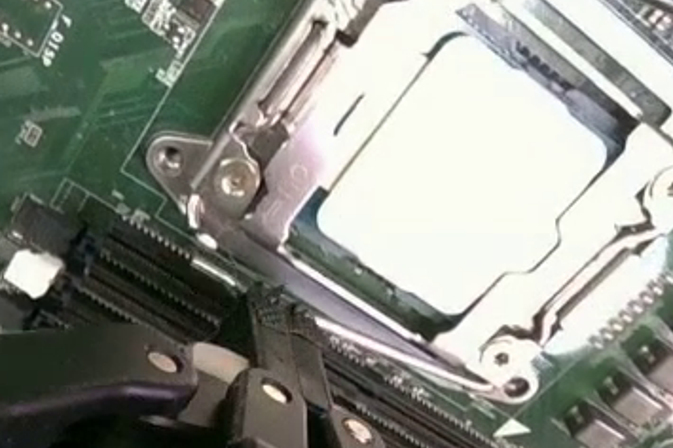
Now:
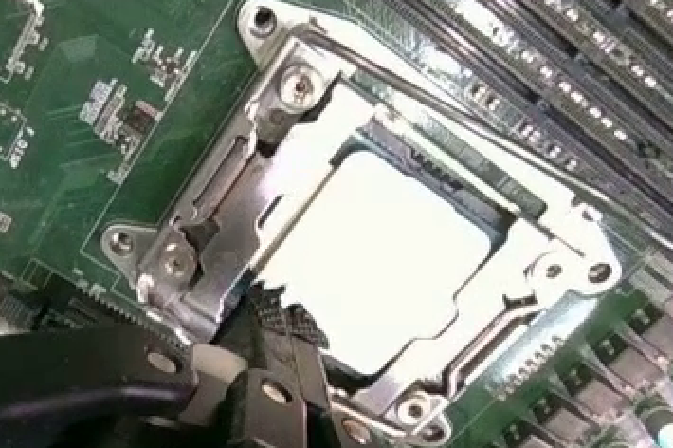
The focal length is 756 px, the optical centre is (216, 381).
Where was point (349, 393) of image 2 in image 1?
[427, 339]
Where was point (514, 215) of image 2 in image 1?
[635, 120]
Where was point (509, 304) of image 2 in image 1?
[618, 231]
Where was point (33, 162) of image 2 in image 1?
[69, 59]
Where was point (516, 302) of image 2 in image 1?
[626, 230]
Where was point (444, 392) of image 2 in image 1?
[536, 336]
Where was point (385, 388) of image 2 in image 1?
[470, 331]
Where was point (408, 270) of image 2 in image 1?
[507, 187]
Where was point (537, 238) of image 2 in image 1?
[660, 148]
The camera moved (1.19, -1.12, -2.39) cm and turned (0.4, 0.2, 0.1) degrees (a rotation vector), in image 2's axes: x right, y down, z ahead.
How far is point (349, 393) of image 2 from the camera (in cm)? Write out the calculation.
Same point in image 1: (427, 339)
Lens distortion: small
Without the rotation = (427, 339) rotated by (-0.4, -0.2, -0.1) degrees = (424, 344)
Disparity in x = 424 - 349 = 75 px
Pixels from centre = 424 - 216 = 208 px
Depth = (focal length × move right - pixels from centre × move ahead) / disparity = (756 × 1.19 - 208 × (-2.39)) / 75 = (899.64 - (-497.12)) / 75 = 1396.76 / 75 = 18.6 cm
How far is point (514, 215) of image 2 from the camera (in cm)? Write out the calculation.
Same point in image 1: (635, 120)
Lens distortion: small
Without the rotation = (635, 120) rotated by (-0.4, -0.2, -0.1) degrees = (630, 126)
Disparity in x = 630 - 514 = 116 px
Pixels from centre = 630 - 216 = 414 px
Depth = (focal length × move right - pixels from centre × move ahead) / disparity = (756 × 1.19 - 414 × (-2.39)) / 116 = (899.64 - (-989.46)) / 116 = 1889.1 / 116 = 16.3 cm
